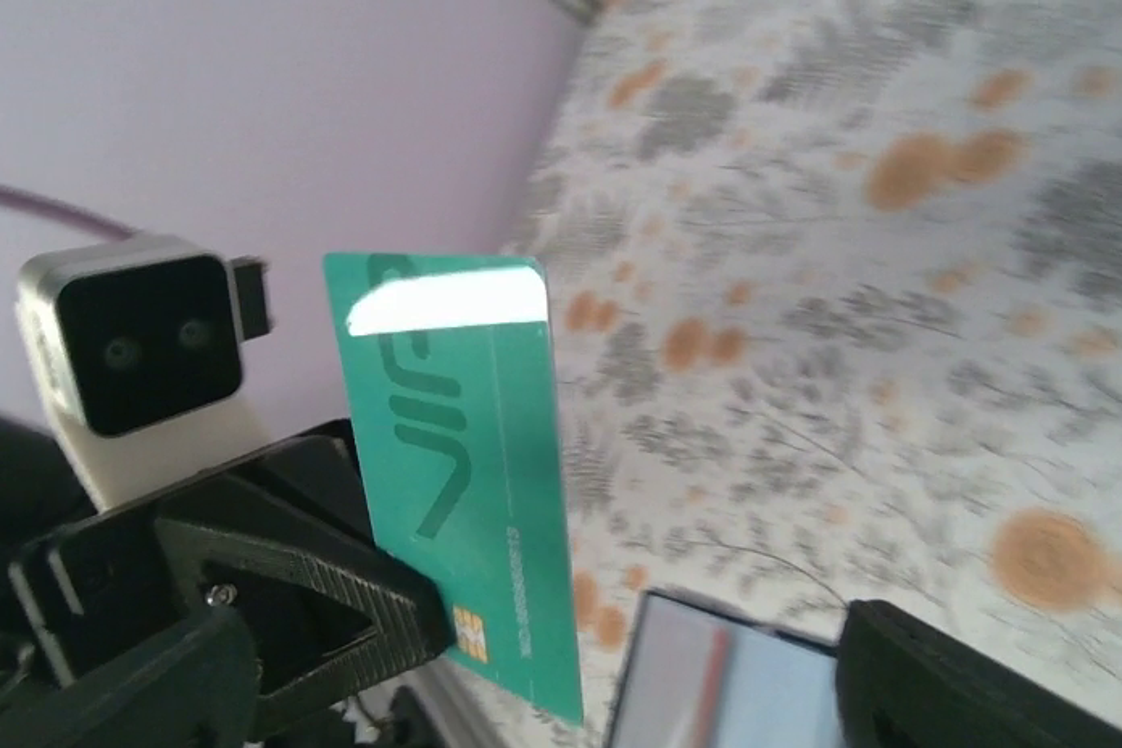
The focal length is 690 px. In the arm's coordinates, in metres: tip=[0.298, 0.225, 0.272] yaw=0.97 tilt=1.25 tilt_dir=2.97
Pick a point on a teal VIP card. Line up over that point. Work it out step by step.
Teal VIP card: at (442, 315)
Where the gripper would land: right of the image
Gap right in the image ≈ 0.002 m
Gap up in the image ≈ 0.045 m
Image right, in the arm's axes = (cos(yaw), sin(yaw)) = (cos(0.97), sin(0.97)) = (0.565, 0.825)
Image up, in the arm's axes = (-sin(yaw), cos(yaw)) = (-0.825, 0.565)
Move = gap right · image right + gap up · image up = 0.002 · (0.565, 0.825) + 0.045 · (-0.825, 0.565) = (-0.036, 0.027) m
New position = tip + move = (0.298, 0.225) + (-0.036, 0.027) = (0.262, 0.252) m
Length of the move = √((-0.036)² + 0.027²) = 0.045 m
Lined up before moving (within 0.02 m)? 0.045 ≥ 0.02, so no
